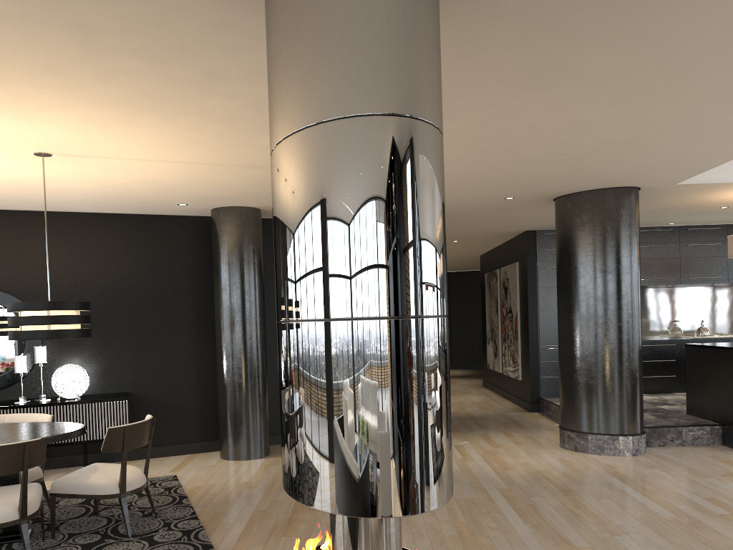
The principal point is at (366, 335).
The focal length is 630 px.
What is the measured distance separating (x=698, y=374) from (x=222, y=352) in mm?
5407

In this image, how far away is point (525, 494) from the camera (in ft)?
17.1

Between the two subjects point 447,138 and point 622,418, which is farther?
point 622,418

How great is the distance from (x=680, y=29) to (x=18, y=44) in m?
2.93

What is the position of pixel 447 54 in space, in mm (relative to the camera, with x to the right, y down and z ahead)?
(389, -1344, 3026)

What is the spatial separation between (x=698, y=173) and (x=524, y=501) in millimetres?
3475

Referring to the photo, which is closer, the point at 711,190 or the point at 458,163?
the point at 458,163

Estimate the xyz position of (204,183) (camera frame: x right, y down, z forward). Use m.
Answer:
(-1.44, -1.35, 5.63)

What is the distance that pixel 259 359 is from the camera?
6909mm

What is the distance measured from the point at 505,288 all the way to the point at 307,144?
925 cm

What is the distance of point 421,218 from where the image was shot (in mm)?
1900

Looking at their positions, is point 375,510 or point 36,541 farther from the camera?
point 36,541

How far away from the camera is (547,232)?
9439 mm

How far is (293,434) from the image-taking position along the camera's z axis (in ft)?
6.82

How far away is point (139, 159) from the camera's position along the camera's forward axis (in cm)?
474

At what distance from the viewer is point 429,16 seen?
194 cm

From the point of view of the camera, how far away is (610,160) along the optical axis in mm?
5238

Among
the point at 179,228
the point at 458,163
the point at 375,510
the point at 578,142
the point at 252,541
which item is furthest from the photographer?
the point at 179,228

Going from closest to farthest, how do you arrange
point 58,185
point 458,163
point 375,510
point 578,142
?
point 375,510
point 578,142
point 458,163
point 58,185

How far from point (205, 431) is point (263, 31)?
5.40 metres

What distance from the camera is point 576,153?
16.4 ft

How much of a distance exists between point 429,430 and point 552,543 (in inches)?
102

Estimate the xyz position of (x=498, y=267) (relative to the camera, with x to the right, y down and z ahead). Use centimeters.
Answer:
(239, -123, 1144)
